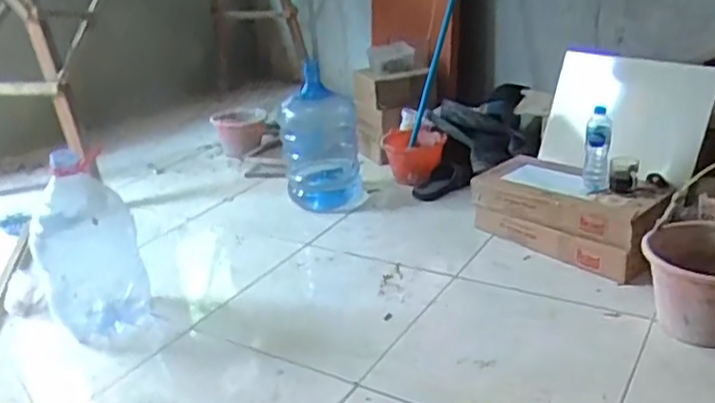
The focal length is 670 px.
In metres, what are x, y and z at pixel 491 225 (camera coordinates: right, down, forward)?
(0.352, 0.064, 1.756)

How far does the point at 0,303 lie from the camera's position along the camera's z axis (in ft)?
5.440

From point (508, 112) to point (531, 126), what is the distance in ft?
0.474

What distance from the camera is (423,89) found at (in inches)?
80.00

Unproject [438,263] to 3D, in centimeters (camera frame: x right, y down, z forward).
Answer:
(20.8, 15.9, 172.2)

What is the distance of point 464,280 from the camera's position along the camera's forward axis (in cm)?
169.4

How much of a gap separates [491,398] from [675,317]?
415 millimetres

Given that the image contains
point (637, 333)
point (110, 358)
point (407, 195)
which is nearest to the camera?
point (637, 333)

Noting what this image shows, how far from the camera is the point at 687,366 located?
1.288 m

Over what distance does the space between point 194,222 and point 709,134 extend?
1.440 m

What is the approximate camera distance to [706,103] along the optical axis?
5.646 feet

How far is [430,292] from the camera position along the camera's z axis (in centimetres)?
162.9

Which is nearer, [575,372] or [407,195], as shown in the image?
[575,372]

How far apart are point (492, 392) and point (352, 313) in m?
0.415

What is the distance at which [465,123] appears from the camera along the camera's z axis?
2.062 metres

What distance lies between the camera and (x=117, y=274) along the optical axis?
1.565 metres

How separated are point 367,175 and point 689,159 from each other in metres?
0.951

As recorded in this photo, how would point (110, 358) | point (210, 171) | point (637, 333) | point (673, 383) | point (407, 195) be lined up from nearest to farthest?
point (673, 383), point (637, 333), point (110, 358), point (407, 195), point (210, 171)

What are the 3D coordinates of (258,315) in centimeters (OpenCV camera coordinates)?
(-23.3, 26.9, 157.4)

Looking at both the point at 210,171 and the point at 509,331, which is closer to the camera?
the point at 509,331

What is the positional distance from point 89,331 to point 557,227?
114.8 cm

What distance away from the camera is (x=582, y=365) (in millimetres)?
1309

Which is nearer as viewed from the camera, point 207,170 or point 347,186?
point 347,186
